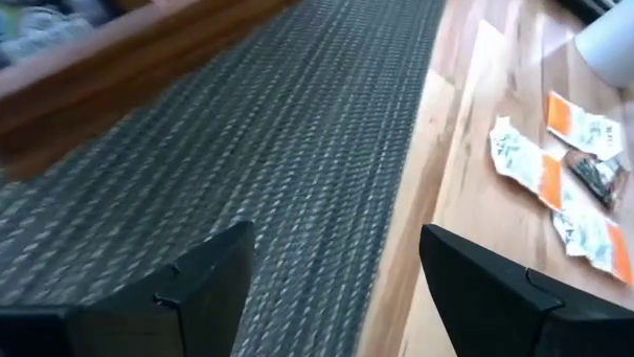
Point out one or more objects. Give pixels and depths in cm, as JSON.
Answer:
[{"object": "waiting sachets", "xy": [550, 182], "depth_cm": 29.0}]

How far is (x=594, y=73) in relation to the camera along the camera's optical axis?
441 mm

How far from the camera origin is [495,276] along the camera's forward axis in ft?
0.234

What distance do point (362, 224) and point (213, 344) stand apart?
133mm

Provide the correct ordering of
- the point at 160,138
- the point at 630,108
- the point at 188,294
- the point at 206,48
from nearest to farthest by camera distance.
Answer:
the point at 188,294
the point at 160,138
the point at 206,48
the point at 630,108

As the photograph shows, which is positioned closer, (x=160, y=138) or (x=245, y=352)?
(x=245, y=352)

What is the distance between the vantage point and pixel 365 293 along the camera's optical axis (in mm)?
178

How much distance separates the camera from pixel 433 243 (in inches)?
3.83

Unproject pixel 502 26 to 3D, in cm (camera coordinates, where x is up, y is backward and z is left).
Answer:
(17.5, -39.1, -21.4)

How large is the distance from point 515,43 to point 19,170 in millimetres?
452

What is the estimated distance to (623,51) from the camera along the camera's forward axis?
1.366 feet

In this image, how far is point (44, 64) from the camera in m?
0.117

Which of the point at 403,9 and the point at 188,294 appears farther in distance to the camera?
the point at 403,9

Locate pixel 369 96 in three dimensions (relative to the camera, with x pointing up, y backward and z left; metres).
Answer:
(0.059, -0.246, -0.038)

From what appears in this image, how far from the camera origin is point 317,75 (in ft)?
0.768

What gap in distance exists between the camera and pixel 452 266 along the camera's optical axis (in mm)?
87

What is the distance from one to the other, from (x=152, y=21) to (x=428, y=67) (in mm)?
227

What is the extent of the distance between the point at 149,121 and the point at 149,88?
1.7 centimetres
